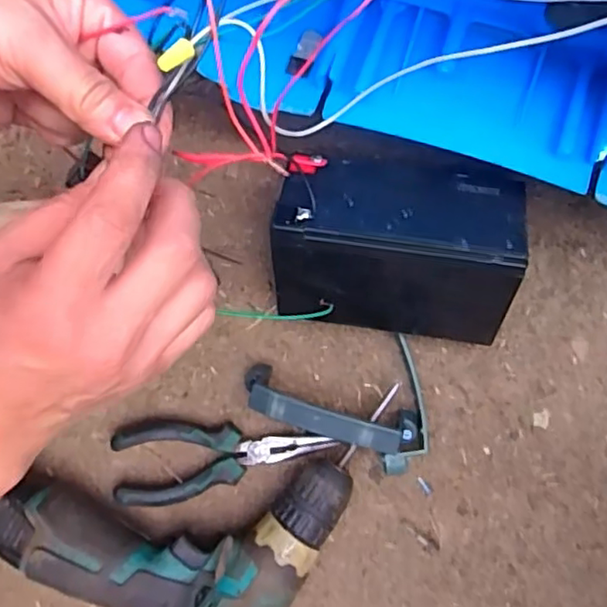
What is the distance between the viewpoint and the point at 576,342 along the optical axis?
1.485ft

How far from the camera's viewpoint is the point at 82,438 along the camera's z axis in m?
0.47

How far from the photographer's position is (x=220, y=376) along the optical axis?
462mm

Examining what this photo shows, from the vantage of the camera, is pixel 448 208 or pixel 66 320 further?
pixel 448 208

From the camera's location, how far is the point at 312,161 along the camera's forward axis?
37.4cm

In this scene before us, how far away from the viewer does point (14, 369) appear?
228 mm

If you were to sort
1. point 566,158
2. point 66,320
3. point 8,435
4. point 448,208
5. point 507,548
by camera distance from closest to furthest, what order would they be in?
point 66,320 → point 8,435 → point 566,158 → point 448,208 → point 507,548

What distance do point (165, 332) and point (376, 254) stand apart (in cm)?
15.5

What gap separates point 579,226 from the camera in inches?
17.19

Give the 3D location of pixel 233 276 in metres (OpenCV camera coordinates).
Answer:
(-0.054, -0.021, 0.479)

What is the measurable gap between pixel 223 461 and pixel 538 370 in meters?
0.24

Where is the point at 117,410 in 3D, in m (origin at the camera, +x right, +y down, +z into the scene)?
(-0.139, 0.079, 0.470)

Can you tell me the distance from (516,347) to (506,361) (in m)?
0.01

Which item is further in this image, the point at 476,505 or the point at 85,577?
the point at 476,505

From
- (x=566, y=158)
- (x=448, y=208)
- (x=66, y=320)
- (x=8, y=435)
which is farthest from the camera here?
(x=448, y=208)

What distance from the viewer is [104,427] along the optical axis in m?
0.47

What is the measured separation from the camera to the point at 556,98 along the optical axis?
329 mm

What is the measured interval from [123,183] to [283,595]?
0.28 metres

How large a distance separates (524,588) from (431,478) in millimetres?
96

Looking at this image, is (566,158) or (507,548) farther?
(507,548)

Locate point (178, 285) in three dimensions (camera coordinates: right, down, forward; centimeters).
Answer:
(-4.9, -0.7, 24.4)

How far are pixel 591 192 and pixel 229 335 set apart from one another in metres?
0.27

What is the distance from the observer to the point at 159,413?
0.47 meters
